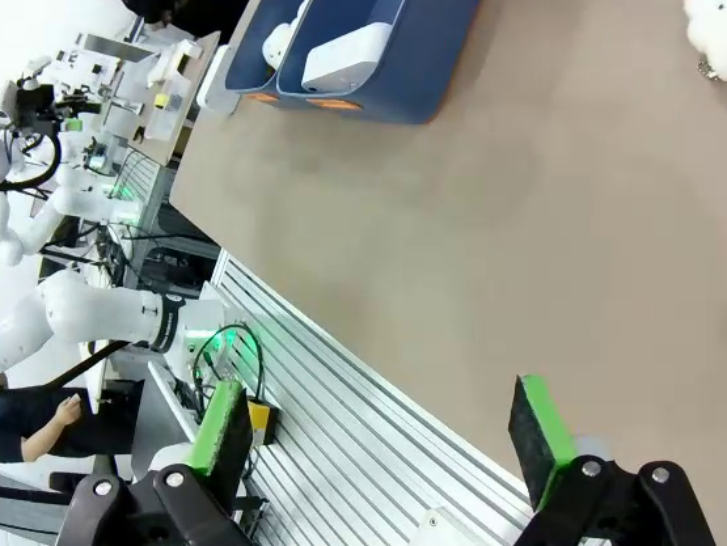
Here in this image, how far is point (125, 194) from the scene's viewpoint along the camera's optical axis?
2248 mm

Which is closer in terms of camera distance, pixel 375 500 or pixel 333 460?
pixel 375 500

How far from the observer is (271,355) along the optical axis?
870mm

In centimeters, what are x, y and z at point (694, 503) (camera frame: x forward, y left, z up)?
(7.2, -6.8, -4.7)

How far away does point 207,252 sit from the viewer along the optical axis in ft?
7.112

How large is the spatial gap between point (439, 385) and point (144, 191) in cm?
193.5

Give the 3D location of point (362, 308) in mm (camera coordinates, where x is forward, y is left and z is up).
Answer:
(482, 1, -36)

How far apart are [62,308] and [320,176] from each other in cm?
57.9

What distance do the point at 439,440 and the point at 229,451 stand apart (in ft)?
1.599

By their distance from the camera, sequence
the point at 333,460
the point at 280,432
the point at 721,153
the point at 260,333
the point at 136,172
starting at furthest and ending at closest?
the point at 136,172
the point at 260,333
the point at 280,432
the point at 333,460
the point at 721,153

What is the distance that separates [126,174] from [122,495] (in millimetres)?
2663

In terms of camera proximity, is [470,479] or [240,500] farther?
[240,500]

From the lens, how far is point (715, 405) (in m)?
0.226

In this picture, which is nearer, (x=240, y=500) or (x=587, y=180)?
(x=587, y=180)

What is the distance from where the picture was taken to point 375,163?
20.26 inches

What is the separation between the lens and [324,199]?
0.572 metres

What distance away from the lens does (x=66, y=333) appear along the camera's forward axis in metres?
0.789

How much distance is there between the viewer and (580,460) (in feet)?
0.301

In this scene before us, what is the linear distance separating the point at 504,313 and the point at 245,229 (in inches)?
18.51

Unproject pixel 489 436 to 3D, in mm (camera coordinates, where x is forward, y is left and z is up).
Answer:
(344, -97, -126)

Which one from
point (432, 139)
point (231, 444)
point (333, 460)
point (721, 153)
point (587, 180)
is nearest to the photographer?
point (231, 444)

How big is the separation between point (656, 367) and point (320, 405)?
555mm

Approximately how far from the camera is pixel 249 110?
2.664 ft
